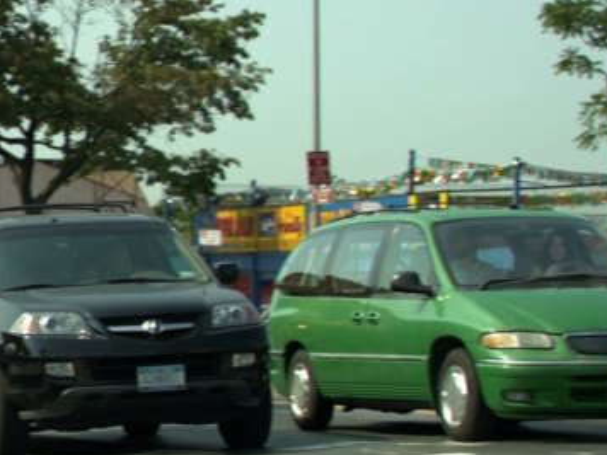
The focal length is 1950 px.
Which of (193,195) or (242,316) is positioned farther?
(193,195)

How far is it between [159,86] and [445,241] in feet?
77.9

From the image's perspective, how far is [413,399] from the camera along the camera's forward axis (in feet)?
51.1

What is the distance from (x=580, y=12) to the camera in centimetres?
4016

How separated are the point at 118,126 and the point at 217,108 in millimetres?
2104

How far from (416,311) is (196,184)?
81.7 ft

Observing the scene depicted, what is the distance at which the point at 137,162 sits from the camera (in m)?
39.7

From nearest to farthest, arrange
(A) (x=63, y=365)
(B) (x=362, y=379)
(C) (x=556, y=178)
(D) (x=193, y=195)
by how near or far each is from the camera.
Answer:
(A) (x=63, y=365) < (B) (x=362, y=379) < (D) (x=193, y=195) < (C) (x=556, y=178)

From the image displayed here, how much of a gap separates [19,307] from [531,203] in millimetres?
35298

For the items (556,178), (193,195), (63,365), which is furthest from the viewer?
(556,178)

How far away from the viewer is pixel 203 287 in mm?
14276

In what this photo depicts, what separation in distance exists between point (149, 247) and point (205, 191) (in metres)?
25.5

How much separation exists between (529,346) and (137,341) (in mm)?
2878

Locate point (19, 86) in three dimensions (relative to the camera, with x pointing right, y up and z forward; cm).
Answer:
(-550, 276, 3761)

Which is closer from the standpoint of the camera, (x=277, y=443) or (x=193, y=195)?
(x=277, y=443)

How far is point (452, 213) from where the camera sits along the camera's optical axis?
1579 centimetres

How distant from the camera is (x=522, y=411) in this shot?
561 inches

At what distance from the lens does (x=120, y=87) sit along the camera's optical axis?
3887cm

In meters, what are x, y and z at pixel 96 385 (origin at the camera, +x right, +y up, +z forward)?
(-1.41, -1.08, 13.20)

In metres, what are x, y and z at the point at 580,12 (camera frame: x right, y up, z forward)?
(5.56, 4.33, 40.16)

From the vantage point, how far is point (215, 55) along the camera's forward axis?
39659 millimetres

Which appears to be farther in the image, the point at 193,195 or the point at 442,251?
the point at 193,195

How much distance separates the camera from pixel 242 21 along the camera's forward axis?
131ft
